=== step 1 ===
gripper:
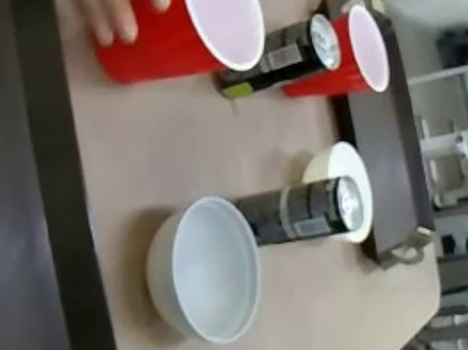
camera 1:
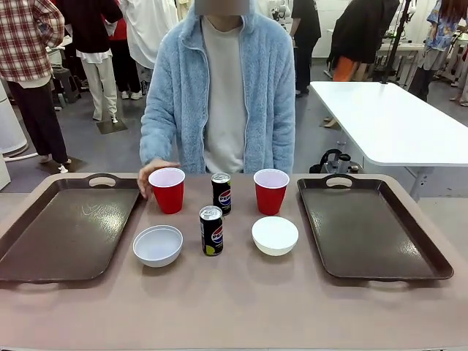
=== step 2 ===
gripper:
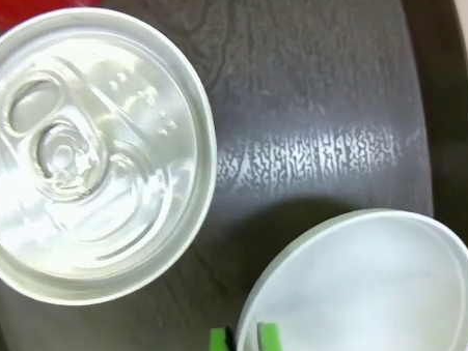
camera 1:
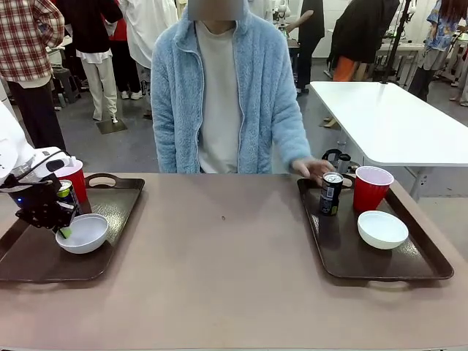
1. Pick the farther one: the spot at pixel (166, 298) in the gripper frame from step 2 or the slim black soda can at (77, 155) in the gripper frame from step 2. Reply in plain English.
Of the spot at pixel (166, 298) in the gripper frame from step 2 and the slim black soda can at (77, 155) in the gripper frame from step 2, the one with the larger depth is the spot at pixel (166, 298) in the gripper frame from step 2.
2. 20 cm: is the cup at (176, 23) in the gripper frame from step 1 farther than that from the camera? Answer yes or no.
yes
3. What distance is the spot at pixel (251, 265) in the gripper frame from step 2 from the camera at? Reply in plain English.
The spot at pixel (251, 265) in the gripper frame from step 2 lies at roughly 17.4 cm from the camera.
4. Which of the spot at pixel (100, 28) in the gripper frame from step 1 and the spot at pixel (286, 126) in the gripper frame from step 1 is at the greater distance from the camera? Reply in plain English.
Between the spot at pixel (100, 28) in the gripper frame from step 1 and the spot at pixel (286, 126) in the gripper frame from step 1, the one lying at greater depth is the spot at pixel (286, 126) in the gripper frame from step 1.
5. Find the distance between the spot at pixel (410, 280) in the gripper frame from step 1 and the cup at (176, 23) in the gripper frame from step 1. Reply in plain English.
distance from the spot at pixel (410, 280) in the gripper frame from step 1 to the cup at (176, 23) in the gripper frame from step 1 is roughly 68.1 cm
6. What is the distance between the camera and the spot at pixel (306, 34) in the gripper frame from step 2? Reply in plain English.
Measured from the camera, the spot at pixel (306, 34) in the gripper frame from step 2 is 16.7 cm away.
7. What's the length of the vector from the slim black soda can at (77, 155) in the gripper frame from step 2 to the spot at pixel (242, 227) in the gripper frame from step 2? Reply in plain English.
The straight-line distance between the slim black soda can at (77, 155) in the gripper frame from step 2 and the spot at pixel (242, 227) in the gripper frame from step 2 is 8.0 cm.
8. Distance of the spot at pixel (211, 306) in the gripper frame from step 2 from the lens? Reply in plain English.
In camera coordinates, the spot at pixel (211, 306) in the gripper frame from step 2 has a depth of 17.3 cm.
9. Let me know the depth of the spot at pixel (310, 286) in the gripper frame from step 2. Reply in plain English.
From the lens, the spot at pixel (310, 286) in the gripper frame from step 2 is about 15.5 cm away.
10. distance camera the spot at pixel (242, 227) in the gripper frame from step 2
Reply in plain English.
The spot at pixel (242, 227) in the gripper frame from step 2 appears at a camera distance of 17.2 cm.
